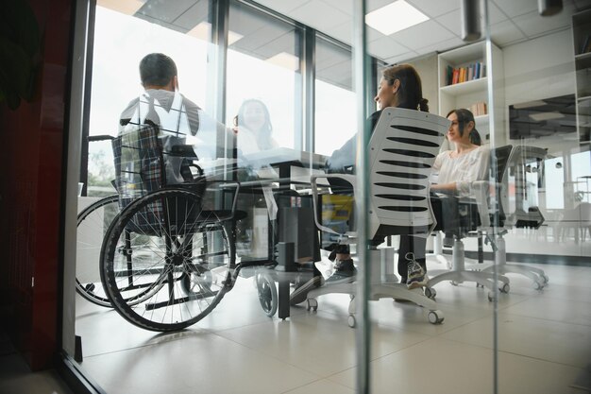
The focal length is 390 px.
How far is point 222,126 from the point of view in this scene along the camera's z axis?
1.59 meters

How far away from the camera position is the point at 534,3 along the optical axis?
1.91ft

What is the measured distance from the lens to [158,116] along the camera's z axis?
1.56m

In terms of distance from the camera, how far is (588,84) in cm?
60

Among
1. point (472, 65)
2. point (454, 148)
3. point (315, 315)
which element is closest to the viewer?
point (472, 65)

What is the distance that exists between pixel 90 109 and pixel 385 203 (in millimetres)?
1155

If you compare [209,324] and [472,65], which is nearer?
[472,65]

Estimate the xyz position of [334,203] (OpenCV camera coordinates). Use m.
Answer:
(0.15, 0.03, 1.53)

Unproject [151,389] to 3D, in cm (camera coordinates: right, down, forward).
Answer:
(-39, 52, 107)

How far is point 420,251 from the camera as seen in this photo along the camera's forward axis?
127 cm

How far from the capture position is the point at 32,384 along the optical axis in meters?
1.21

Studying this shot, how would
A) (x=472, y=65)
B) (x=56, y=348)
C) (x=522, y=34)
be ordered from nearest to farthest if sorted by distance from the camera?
(x=522, y=34)
(x=472, y=65)
(x=56, y=348)

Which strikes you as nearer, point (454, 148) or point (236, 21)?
point (454, 148)

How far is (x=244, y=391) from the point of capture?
3.33ft

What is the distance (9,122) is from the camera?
1668 millimetres

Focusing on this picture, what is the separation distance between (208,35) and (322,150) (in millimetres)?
774

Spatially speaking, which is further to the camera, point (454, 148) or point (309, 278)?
point (309, 278)

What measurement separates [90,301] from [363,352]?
1.55 m

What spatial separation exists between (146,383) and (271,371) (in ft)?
1.15

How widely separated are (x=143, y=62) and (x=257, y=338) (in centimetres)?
115

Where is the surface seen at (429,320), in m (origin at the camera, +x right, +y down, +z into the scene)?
(0.39, 0.36, 1.16)

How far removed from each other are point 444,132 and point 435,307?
560 millimetres

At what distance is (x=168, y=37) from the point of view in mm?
1629
